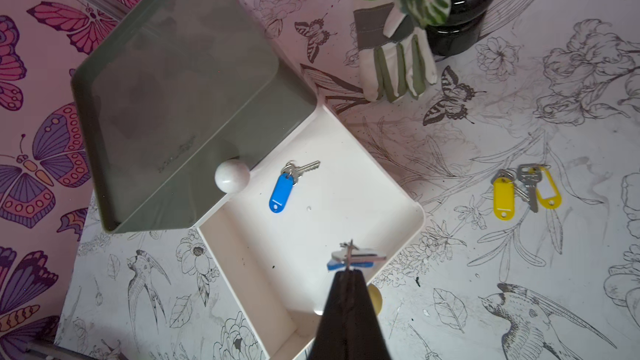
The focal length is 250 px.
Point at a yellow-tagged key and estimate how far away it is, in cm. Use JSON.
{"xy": [504, 210], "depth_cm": 30.6}
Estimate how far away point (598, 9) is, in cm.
32.6
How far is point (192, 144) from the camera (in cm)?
20.9
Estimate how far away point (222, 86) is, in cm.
21.4
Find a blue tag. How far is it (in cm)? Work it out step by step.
Position in the image: (286, 181)
Edges: (273, 211), (289, 174)
Size in the image = √((289 − 273)² + (211 − 174)²) = 40 px
Actual size ≈ 4.9 cm
Distance = focal length × actual size ÷ size in the image = 250 × 4.9 ÷ 40 = 30.6 cm
